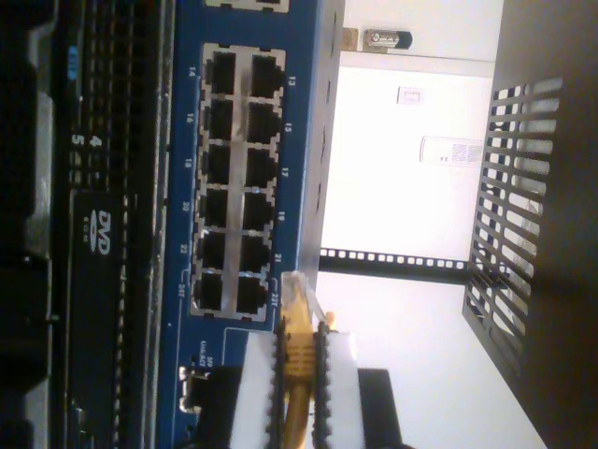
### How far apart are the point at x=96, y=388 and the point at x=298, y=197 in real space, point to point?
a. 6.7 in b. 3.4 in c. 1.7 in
b

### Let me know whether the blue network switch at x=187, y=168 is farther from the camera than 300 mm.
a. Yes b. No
b

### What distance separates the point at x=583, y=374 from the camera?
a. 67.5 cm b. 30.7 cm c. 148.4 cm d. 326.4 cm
b

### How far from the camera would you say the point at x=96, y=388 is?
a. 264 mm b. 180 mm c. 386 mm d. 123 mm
b

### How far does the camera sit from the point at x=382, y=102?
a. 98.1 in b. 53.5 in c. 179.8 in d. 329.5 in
a

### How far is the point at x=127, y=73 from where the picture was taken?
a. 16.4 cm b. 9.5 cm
a

